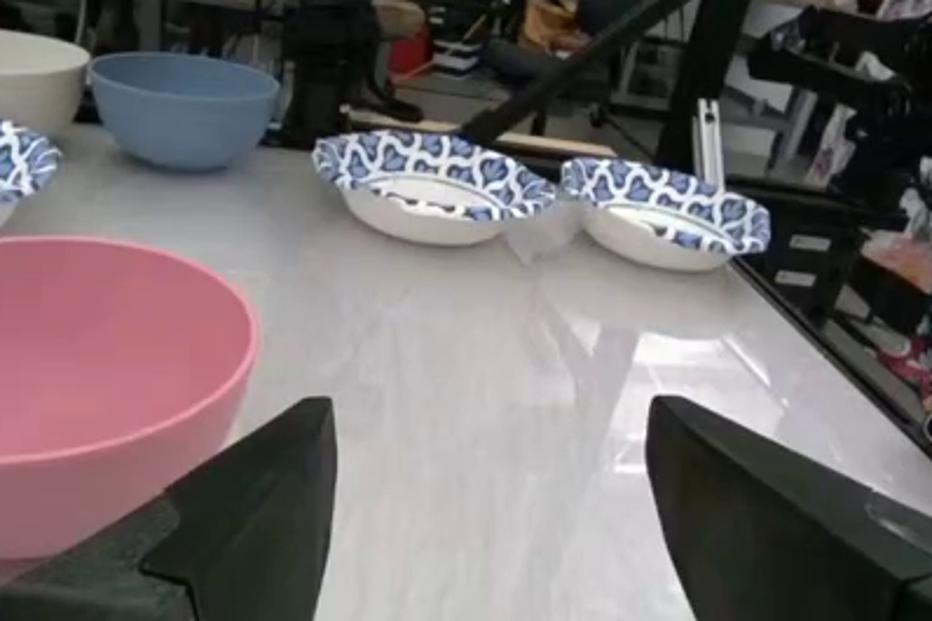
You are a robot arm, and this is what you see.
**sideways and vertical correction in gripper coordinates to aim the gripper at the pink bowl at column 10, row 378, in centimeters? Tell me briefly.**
It's 18.5 centimeters to the left and 8.5 centimeters down.

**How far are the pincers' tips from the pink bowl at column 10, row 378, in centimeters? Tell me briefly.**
The pink bowl at column 10, row 378 is 28.0 centimeters away.

